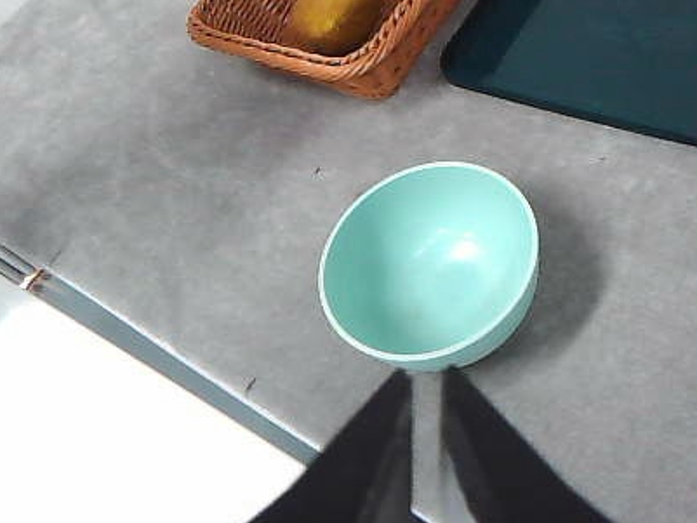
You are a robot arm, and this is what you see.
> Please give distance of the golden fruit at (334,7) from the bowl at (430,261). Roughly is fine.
210 mm.
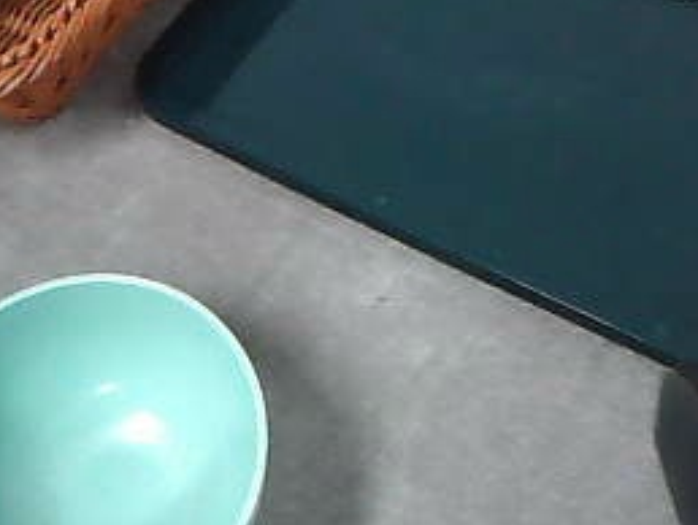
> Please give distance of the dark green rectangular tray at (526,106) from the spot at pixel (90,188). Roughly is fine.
177 mm.
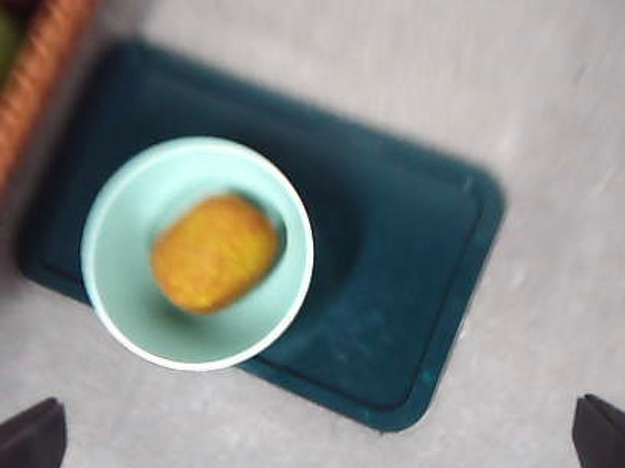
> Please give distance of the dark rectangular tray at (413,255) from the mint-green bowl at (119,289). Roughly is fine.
168 mm.
